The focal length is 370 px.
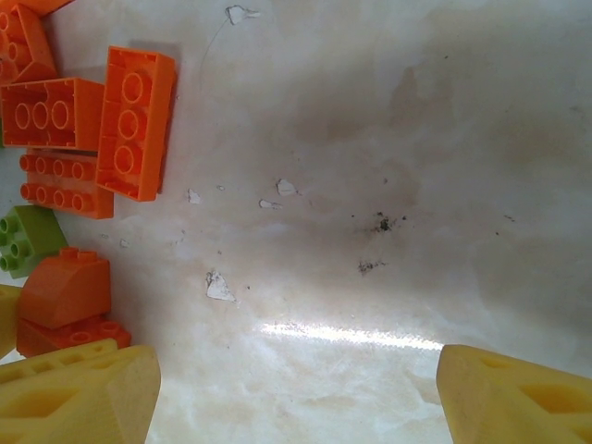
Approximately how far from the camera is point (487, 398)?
71 mm

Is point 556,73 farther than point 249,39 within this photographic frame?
No

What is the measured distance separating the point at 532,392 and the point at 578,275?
5.2 cm

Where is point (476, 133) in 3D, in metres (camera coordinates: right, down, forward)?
(0.056, -0.028, 0.111)

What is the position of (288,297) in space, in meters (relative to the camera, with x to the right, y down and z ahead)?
(-0.003, 0.029, 0.148)

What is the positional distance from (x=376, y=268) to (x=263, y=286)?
4.9 cm

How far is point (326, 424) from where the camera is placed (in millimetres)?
146

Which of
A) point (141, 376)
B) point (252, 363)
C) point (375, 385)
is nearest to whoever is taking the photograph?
point (141, 376)

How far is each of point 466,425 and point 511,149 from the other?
0.077m

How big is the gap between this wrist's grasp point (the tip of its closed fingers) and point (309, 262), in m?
0.053

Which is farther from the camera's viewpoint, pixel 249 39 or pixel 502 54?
pixel 249 39

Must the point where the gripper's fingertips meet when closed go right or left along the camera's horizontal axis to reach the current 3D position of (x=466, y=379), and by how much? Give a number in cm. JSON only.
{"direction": "right", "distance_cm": 3.7}

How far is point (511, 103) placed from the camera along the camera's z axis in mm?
106

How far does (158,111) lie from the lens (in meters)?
0.157

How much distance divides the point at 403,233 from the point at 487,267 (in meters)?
0.028

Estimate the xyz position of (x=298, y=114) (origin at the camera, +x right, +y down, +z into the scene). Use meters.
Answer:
(0.001, -0.042, 0.138)

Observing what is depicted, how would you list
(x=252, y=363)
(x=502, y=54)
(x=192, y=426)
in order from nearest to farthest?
1. (x=502, y=54)
2. (x=252, y=363)
3. (x=192, y=426)

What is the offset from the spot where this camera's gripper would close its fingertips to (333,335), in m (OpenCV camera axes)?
(0.014, 0.007, 0.048)

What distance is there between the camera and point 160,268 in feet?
0.591

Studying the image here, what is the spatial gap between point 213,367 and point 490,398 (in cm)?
13.1

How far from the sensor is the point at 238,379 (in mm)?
165

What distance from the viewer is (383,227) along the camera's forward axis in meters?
0.127

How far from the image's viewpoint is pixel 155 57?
15.2cm

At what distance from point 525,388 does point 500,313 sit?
0.048 meters

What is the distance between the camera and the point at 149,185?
0.537ft

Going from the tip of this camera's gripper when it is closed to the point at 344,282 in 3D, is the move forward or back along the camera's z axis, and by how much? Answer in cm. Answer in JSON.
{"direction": "forward", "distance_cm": 4.3}

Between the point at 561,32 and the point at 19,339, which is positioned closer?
the point at 561,32
